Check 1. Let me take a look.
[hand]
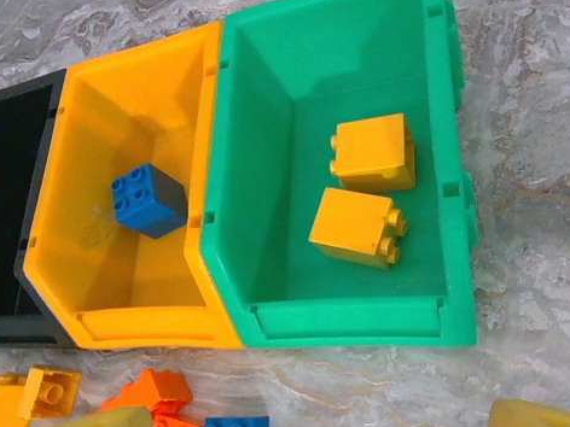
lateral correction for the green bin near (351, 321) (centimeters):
right: 1.6
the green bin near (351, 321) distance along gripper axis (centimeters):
12.1
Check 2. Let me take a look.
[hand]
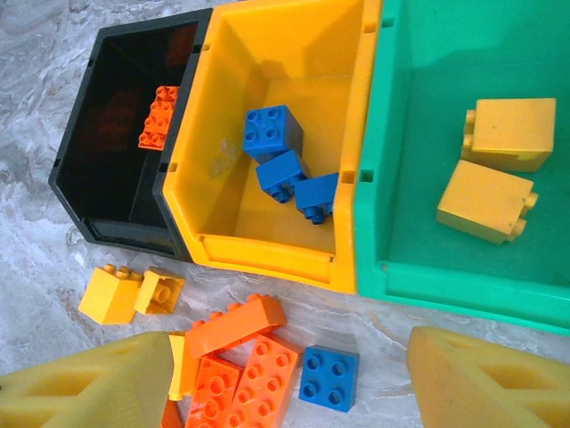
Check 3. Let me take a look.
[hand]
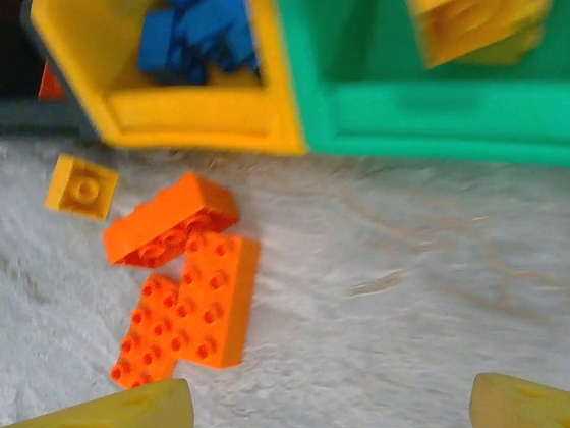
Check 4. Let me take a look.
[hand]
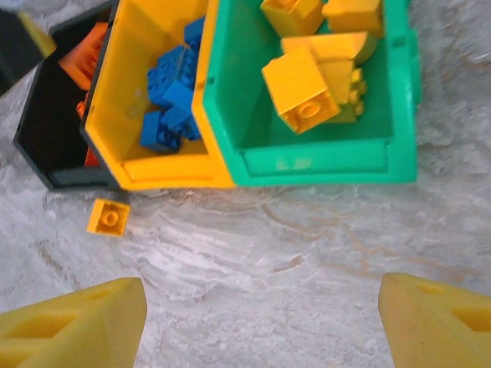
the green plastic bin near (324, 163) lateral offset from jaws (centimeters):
right: 4.0
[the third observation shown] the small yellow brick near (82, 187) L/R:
left
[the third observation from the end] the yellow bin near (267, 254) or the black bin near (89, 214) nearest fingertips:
yellow bin
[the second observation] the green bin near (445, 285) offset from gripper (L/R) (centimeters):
right: 8.1
